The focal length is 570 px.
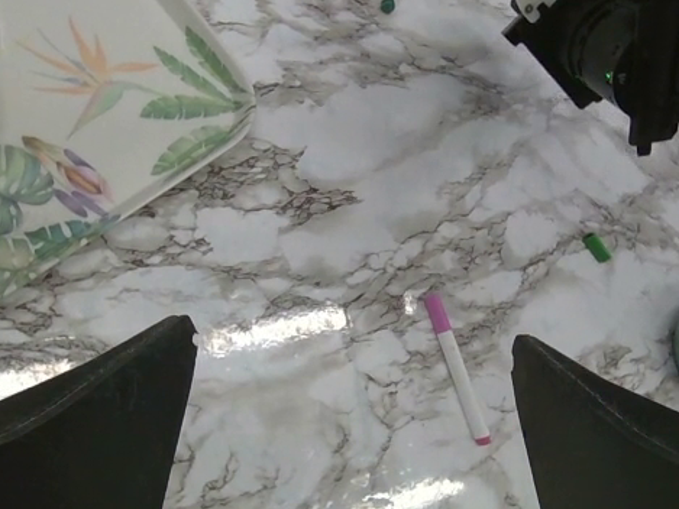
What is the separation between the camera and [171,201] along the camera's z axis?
1.251ft

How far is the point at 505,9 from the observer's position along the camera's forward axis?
57.5cm

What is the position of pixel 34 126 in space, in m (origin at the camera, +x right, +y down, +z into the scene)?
(-0.182, -0.076, 0.352)

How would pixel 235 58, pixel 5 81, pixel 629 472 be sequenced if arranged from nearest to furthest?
pixel 629 472, pixel 5 81, pixel 235 58

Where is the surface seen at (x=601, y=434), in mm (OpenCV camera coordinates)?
(42, 29, 86)

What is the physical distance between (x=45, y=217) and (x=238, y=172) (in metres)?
0.125

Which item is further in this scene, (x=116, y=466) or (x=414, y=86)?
(x=414, y=86)

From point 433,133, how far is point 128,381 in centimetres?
41.7

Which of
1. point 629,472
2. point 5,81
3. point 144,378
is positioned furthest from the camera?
point 5,81

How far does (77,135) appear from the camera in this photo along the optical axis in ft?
1.187

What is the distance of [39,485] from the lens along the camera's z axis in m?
0.084

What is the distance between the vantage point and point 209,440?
1.152 feet

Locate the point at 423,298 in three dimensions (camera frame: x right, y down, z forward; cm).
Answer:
(6.6, 3.5, 44.3)

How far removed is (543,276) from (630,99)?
0.218 metres

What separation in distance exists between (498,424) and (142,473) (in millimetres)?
376

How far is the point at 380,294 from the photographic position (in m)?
0.428

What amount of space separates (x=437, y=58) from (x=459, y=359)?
0.273 metres

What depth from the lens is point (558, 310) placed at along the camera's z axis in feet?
1.637

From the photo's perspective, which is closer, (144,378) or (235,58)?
(144,378)

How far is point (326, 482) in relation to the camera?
0.374m

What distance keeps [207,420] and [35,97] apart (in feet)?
0.731

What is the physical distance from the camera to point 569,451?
101 millimetres

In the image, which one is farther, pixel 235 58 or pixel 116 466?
pixel 235 58
